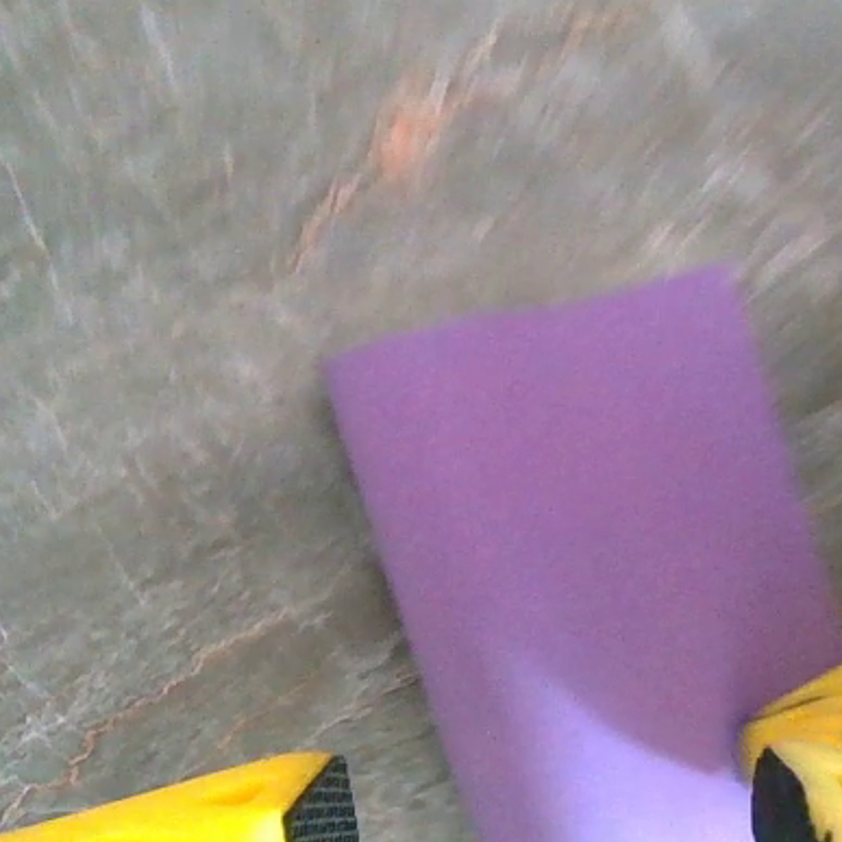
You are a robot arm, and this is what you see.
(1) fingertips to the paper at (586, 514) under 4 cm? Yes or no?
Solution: No.
